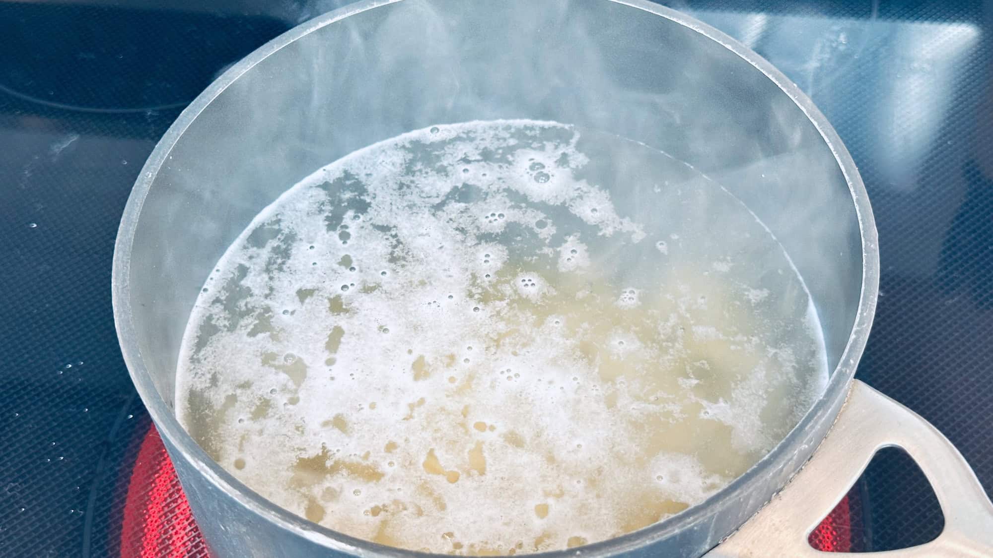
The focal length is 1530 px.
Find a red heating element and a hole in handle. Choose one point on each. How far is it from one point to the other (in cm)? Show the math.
Red heating element: at (184, 540), depth ≈ 43.3 cm
Hole in handle: at (883, 509), depth ≈ 43.3 cm
Offset in the image plane ≈ 19.8 cm
Depth offset = 43.3 - 43.3 = 0.0 cm
Straight-line distance = √(offset in the image plane² + depth offset²) = √(19.8² + 0.0²) = 19.8 cm
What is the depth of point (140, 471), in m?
0.441
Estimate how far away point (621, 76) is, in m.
0.484
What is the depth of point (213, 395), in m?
0.446
